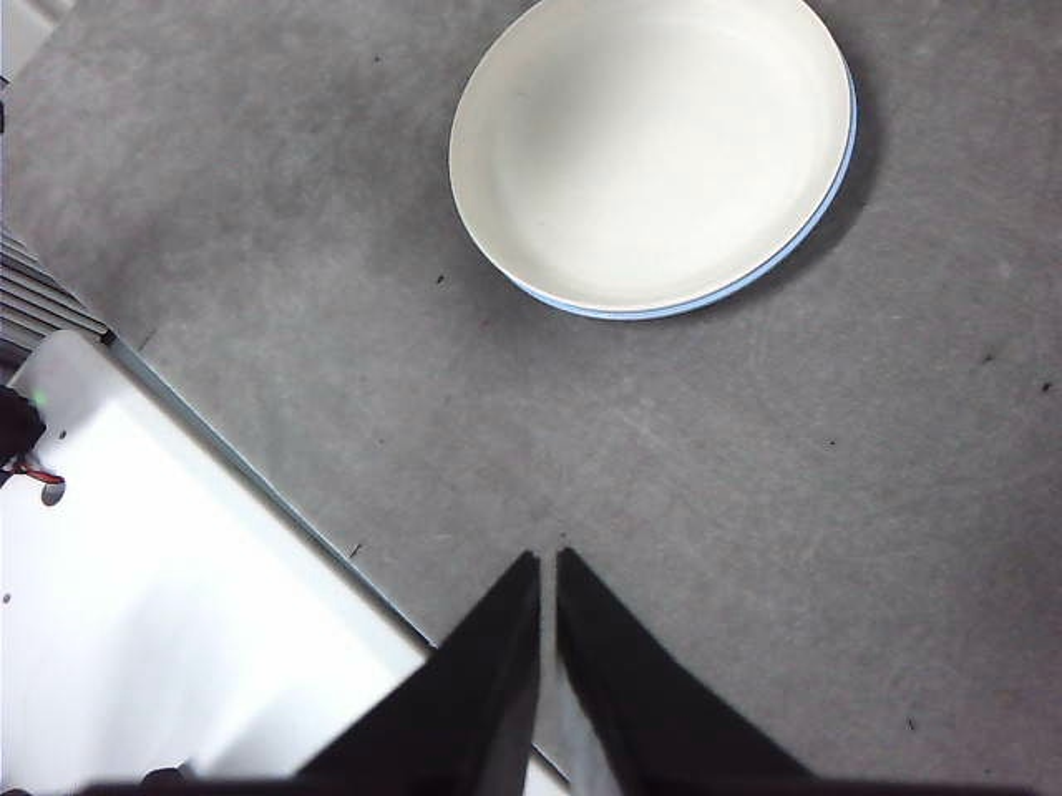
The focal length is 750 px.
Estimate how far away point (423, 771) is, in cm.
6.7
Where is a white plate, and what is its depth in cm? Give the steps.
Pixel: (651, 150)
Endpoints: (450, 160), (847, 160)
Size in pixels = 847 − 450 = 397 px
Real size ≈ 21.2 cm
Depth = focal length × real size ÷ size in pixels = 750 × 21.2 ÷ 397 = 40.1 cm
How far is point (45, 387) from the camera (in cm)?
50.2
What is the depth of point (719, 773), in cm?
6.6
